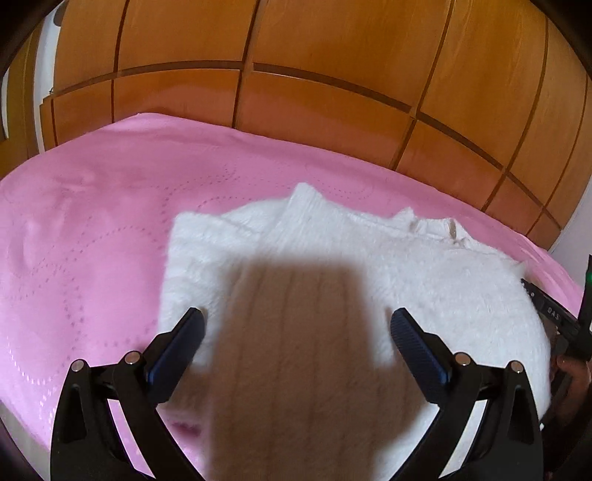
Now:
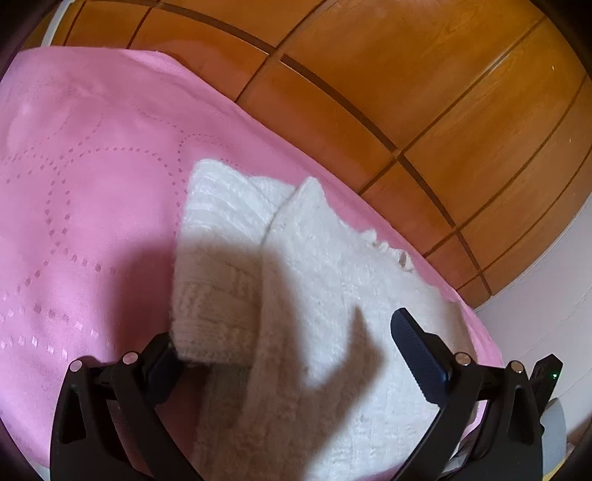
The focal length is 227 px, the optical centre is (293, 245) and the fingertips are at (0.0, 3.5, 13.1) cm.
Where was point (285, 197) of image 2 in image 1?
[273, 219]
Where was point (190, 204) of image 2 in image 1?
[165, 272]
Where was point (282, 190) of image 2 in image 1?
[273, 210]
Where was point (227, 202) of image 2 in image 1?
[198, 257]
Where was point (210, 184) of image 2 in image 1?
[181, 243]
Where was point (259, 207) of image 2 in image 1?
[240, 244]
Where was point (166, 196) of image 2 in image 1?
[152, 265]
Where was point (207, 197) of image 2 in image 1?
[177, 260]
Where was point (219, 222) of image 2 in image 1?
[189, 288]
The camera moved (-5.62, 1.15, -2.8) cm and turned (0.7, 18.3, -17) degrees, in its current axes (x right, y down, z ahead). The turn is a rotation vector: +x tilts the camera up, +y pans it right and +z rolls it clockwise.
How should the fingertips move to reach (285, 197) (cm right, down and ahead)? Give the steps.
Match in image 1: (273, 219)
Lens distortion: small
With the camera's turn undone = (273, 219) rotated by (-0.7, -18.3, 17) degrees = (205, 204)
Shift in x = 205 - 285 = -80 px
Pixels from centre = 205 - 293 = -88 px
Depth = (focal length · move right - pixels from centre · move ahead) / shift = (227 · (-5.62) - (-88) · (-2.8)) / (-80) = (-1275.74 - 246.4) / (-80) = -1522.14 / (-80) = 19.0 cm
Right of the camera = (x - centre x) · depth / focal length = (285 - 293) · 19.0 / 227 = -0.7 cm
Down from the camera = (y - centre y) · depth / focal length = (197 - 245) · 19.0 / 227 = -4.0 cm
Offset = (right, down, depth) - fingertips = (-0.7, -4.0, 19.0) - (0.0, 3.5, 13.1) = (-0.7, -7.5, 5.9) cm
Between the fingers? no
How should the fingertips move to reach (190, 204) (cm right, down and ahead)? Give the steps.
Match in image 1: (165, 272)
Lens distortion: too large to triangulate
Depth ≈ 12.6 cm
Right of the camera ≈ -6.2 cm
Down from the camera ≈ -2.5 cm
Offset = (right, down, depth) - fingertips = (-6.2, -2.5, 12.6) - (0.0, 3.5, 13.1) = (-6.2, -6.0, -0.5) cm
Between the fingers? no
